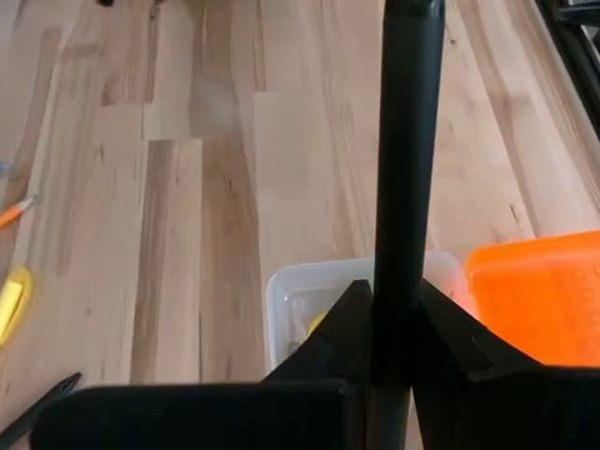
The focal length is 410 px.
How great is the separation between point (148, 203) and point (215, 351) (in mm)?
129

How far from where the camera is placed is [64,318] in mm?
294

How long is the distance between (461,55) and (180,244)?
32.7cm

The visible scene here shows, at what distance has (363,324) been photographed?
0.07 m

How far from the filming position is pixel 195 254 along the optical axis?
31.1 centimetres

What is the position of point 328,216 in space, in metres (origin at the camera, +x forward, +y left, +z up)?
(0.322, -0.023, 0.006)

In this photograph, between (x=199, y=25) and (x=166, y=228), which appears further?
(x=199, y=25)

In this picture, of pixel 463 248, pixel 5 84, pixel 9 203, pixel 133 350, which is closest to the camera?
pixel 133 350

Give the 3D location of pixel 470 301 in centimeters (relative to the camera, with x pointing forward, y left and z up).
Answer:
(26.5, -11.7, -5.3)

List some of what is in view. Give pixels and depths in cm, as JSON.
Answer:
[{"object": "thin black pen", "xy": [404, 164], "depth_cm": 7.2}]

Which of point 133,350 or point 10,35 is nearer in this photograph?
point 133,350

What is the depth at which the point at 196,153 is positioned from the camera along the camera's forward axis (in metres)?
0.35

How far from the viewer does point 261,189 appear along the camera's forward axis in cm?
33.3

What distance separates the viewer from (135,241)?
316 millimetres

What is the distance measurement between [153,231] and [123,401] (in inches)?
11.78

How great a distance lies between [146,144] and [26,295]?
14.2 centimetres

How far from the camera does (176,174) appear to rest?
0.34m

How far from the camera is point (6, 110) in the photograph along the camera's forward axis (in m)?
0.37
